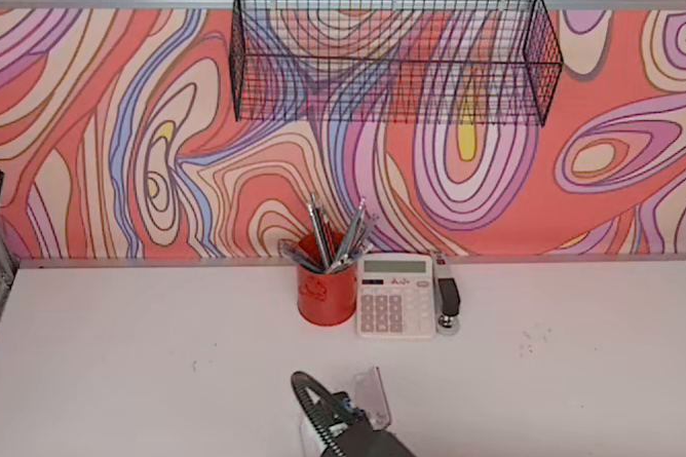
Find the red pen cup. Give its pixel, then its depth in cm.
(324, 299), 111.0 cm
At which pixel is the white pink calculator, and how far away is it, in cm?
(395, 294), 117.6 cm
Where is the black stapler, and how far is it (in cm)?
(449, 299), 112.9 cm
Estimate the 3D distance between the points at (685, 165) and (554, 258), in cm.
24.4
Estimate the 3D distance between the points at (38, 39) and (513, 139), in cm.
67.7
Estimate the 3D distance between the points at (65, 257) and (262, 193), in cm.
36.7
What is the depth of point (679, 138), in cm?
112.0
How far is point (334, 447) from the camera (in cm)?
61.2
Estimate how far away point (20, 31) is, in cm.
97.9
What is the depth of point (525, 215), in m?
1.227
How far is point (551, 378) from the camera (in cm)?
113.2
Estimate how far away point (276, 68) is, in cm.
103.9
